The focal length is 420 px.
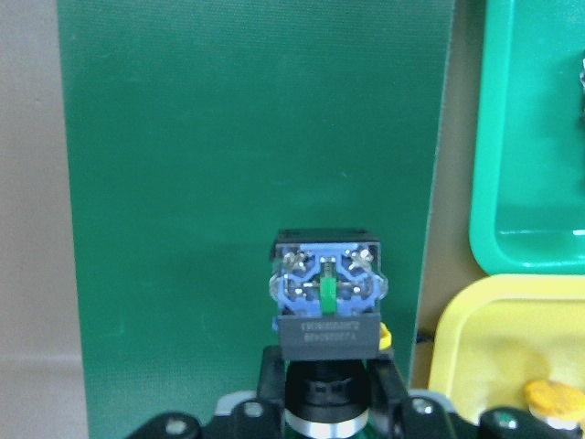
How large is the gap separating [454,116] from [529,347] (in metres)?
0.161

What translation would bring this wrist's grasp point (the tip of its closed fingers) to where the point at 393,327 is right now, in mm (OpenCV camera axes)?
(33, -9, 35)

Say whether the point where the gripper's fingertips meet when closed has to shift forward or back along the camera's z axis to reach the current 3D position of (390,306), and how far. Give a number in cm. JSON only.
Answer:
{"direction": "forward", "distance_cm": 3.2}

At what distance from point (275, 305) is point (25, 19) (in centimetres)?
19.6

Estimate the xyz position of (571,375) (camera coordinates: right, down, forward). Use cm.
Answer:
(18.7, 10.9, 28.7)

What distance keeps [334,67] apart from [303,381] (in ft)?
0.383

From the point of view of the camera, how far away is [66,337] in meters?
0.257

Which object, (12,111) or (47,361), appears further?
(47,361)

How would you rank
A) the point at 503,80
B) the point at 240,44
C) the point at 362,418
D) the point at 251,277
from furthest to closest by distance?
the point at 503,80 > the point at 251,277 > the point at 240,44 > the point at 362,418

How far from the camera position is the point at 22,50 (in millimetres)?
220

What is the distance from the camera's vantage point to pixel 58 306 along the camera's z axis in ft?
0.827

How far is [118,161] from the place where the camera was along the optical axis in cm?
16.7

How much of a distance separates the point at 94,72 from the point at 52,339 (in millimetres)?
178

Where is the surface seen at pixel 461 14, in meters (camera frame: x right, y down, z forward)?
(0.090, -0.112, 0.232)

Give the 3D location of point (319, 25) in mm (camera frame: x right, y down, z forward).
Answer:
(8, -73, 162)

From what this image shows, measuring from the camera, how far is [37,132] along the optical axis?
0.754ft

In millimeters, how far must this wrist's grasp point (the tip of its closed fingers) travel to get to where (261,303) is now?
43

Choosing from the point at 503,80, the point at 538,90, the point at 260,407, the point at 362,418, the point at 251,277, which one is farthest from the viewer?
the point at 538,90

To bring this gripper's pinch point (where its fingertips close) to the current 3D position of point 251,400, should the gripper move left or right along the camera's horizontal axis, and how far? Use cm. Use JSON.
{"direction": "left", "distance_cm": 2.4}

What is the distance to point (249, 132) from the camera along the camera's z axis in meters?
0.169

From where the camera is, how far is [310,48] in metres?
0.164

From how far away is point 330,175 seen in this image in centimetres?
17.6

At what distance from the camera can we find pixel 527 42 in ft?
0.776

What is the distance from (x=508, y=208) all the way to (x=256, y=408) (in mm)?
208

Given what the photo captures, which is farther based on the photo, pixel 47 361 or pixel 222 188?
pixel 47 361

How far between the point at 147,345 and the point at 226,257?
53 millimetres

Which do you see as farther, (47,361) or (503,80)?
(47,361)
